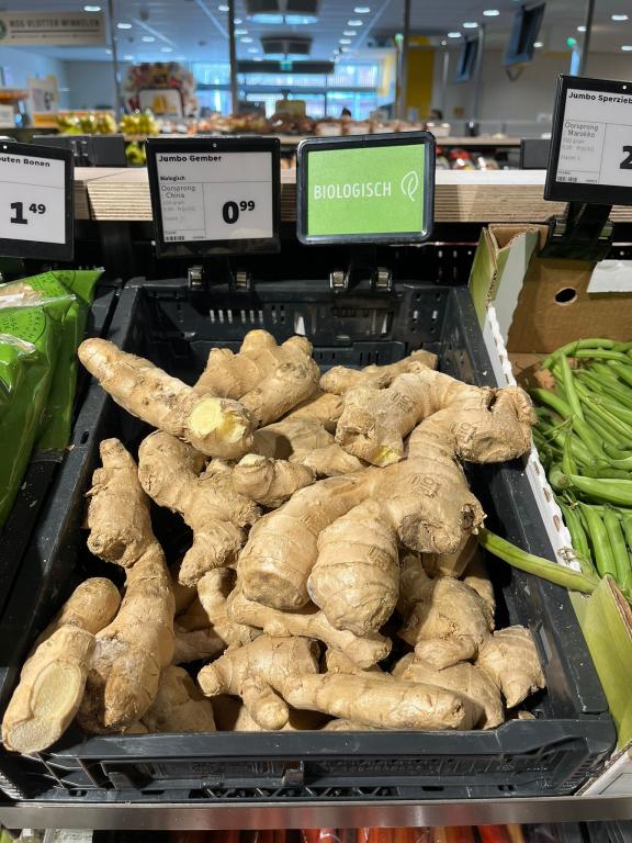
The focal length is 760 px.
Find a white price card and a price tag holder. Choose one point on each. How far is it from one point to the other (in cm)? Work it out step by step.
White price card: pixel (214, 194), depth ≈ 54.3 cm
Price tag holder: pixel (365, 189), depth ≈ 54.1 cm
Difference in the image plane ≈ 10.8 cm
Depth difference = 54.3 - 54.1 = 0.2 cm
Straight-line distance = √(difference in the image plane² + depth difference²) = √(10.8² + 0.2²) = 10.8 cm
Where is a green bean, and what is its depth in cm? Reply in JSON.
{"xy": [535, 563], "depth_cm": 45.0}
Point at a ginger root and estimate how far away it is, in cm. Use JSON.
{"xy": [130, 627], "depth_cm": 43.4}
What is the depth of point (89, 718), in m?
0.392
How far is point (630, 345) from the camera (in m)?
0.650
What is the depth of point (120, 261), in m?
0.619
